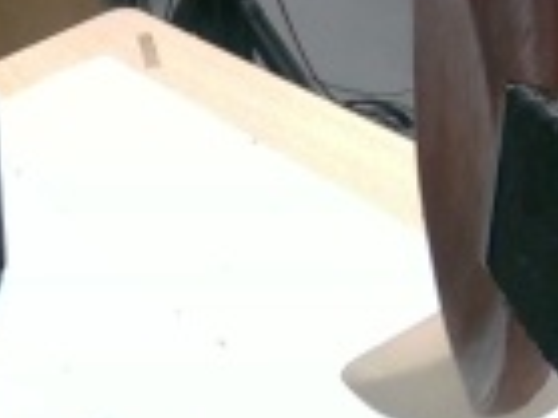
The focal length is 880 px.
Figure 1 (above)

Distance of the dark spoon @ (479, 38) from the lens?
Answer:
15.4 centimetres.
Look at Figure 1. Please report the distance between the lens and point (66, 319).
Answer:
46.6 centimetres.
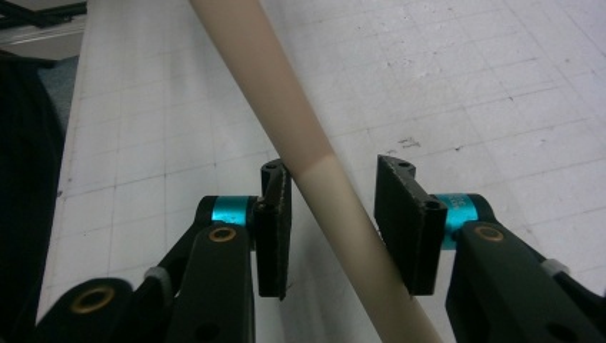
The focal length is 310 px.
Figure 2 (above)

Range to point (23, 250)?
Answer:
19.2 centimetres.
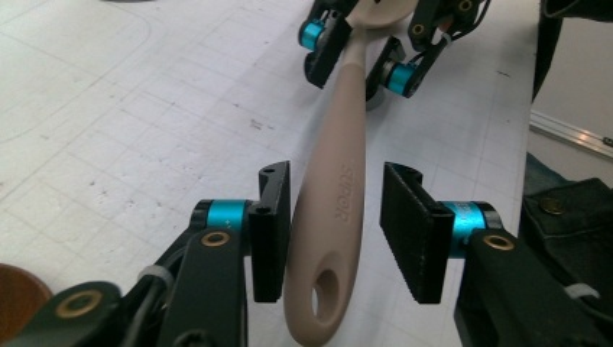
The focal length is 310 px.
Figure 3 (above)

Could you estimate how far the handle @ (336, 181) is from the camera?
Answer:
8.6 centimetres.
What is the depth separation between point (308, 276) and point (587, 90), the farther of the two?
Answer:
99.0 centimetres.
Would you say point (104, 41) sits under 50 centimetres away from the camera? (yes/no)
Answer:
Yes.
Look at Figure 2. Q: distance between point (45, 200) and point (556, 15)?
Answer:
33.4 centimetres.
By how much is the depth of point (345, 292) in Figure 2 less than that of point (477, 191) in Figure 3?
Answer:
7.0 centimetres.
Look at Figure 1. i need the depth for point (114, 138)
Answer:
60.0 centimetres.
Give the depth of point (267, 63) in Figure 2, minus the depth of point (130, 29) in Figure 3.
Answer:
-16.4 centimetres.
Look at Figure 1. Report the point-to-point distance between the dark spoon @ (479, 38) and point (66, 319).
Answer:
35.7 centimetres.
